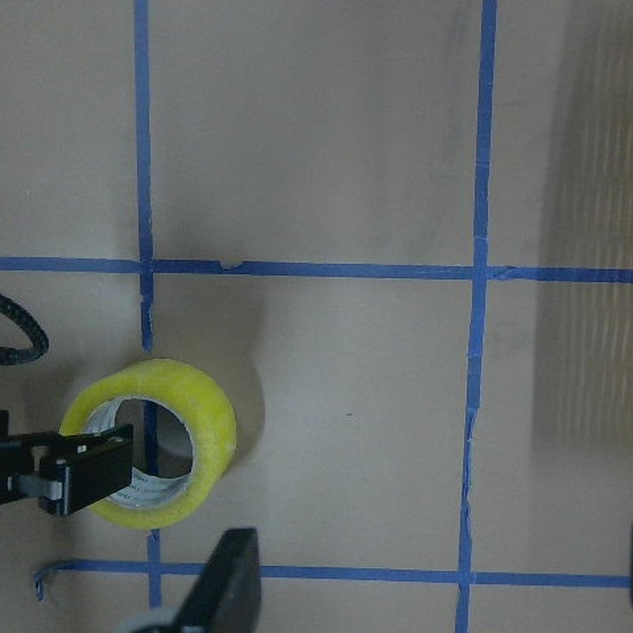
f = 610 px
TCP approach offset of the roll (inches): 10.2
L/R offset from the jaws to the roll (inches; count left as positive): +7.2
